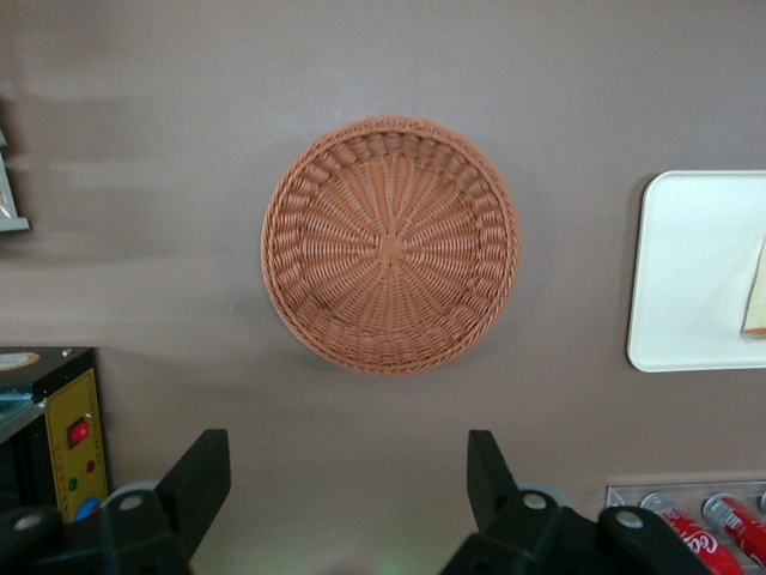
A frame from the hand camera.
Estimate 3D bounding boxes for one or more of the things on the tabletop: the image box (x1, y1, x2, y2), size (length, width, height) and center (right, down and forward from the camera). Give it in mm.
- round wicker basket: [261, 116, 521, 375], [287, 283, 55], [11, -45, 555] mm

